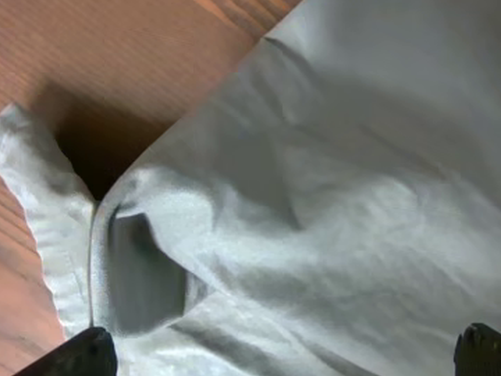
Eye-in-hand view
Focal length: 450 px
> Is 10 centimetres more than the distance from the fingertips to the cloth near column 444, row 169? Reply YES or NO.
NO
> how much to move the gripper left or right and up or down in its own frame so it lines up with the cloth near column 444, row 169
8.6 centimetres right, 2.4 centimetres down
